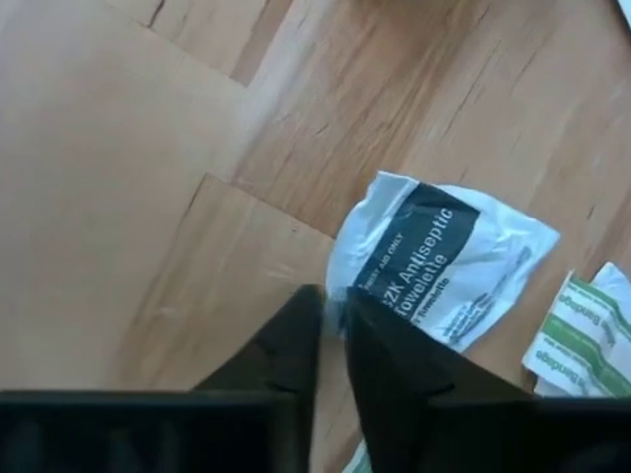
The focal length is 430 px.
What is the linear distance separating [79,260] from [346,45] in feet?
0.22

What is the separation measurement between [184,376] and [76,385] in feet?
0.07

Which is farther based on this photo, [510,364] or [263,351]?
[510,364]

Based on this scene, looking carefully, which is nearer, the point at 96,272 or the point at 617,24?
the point at 96,272

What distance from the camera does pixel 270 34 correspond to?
8.3cm

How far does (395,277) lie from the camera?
0.319 feet

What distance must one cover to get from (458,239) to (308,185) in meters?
0.04

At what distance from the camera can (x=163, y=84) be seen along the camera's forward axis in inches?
3.06

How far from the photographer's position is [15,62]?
6.9cm

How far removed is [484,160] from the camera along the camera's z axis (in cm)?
10.6

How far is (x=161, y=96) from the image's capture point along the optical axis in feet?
0.26

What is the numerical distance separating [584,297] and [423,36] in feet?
0.29

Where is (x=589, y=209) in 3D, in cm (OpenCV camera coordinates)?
(7.6, -0.7, 12.2)

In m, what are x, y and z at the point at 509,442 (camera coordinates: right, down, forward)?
(0.018, 0.020, 0.041)

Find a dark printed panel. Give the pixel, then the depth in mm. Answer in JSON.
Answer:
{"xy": [426, 239], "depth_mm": 98}

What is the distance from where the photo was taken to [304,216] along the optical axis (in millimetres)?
92

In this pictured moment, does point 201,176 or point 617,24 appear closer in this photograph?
point 201,176

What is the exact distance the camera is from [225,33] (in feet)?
0.26
